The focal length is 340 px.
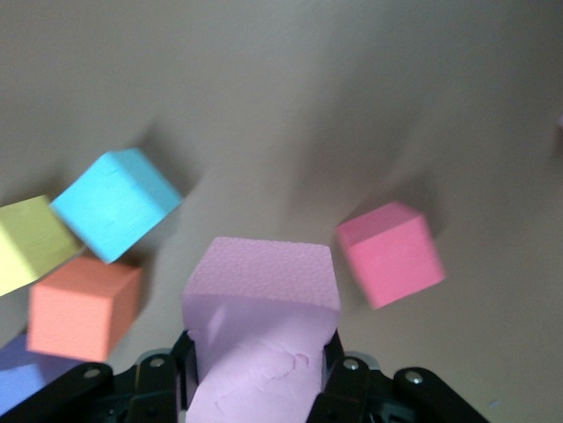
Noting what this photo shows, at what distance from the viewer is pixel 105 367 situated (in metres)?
0.110

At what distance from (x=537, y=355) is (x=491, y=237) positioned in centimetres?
15.3

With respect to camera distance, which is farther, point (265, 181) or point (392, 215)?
point (265, 181)

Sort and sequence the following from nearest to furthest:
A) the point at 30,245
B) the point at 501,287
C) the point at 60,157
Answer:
1. the point at 30,245
2. the point at 60,157
3. the point at 501,287

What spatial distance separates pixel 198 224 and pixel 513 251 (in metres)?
0.310

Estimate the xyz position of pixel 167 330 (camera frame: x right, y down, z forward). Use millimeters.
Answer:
(-119, 118, 345)

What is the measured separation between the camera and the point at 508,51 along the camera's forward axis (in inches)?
11.40

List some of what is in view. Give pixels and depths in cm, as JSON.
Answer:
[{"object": "pale pink cube", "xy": [260, 290], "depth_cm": 13.3}, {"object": "deeper pink cube", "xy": [391, 255], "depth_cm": 26.8}]

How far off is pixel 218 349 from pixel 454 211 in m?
0.273

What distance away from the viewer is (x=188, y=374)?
12.6 cm

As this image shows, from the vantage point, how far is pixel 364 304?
345 millimetres

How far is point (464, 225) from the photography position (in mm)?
328

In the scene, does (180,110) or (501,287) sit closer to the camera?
(180,110)

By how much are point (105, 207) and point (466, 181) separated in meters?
0.311

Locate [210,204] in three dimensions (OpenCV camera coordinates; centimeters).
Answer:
(-6.8, -1.0, 31.4)

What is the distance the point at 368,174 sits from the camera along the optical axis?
1.024 feet

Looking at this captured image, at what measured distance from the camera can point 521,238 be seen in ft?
1.092

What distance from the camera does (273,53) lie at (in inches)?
11.17
